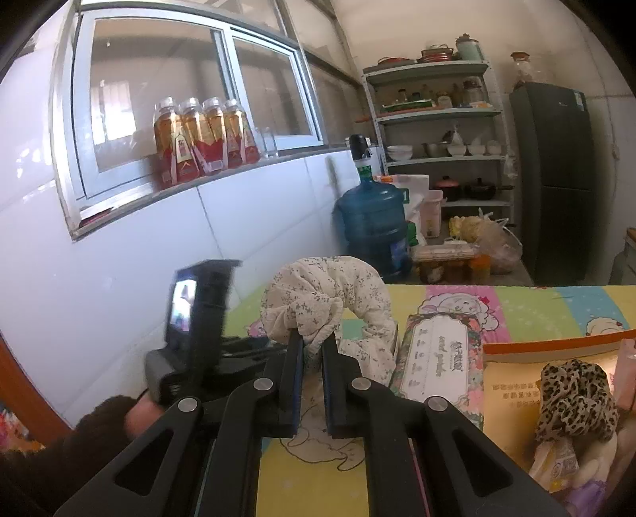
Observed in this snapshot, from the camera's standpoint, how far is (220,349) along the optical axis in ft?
0.571

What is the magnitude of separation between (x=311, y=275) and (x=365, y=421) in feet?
0.277

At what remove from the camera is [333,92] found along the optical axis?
132.2 cm

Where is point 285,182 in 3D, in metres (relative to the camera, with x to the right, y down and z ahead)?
(-0.078, -0.257, 0.666)

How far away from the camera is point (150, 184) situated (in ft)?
1.273

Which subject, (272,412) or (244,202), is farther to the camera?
(244,202)

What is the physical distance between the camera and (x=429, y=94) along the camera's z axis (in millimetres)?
1423

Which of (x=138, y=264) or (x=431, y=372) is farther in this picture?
(x=138, y=264)

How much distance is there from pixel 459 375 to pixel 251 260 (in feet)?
1.589

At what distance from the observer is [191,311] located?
163mm

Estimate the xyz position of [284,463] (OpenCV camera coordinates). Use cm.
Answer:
(-2.7, 18.2, 18.0)

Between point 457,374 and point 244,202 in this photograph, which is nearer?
point 457,374

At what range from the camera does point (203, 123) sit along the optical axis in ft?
1.304

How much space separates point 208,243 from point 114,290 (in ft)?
0.685

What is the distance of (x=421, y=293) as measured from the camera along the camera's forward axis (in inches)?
14.48

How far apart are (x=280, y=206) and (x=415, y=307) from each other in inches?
17.79

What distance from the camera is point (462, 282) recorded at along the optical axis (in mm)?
797
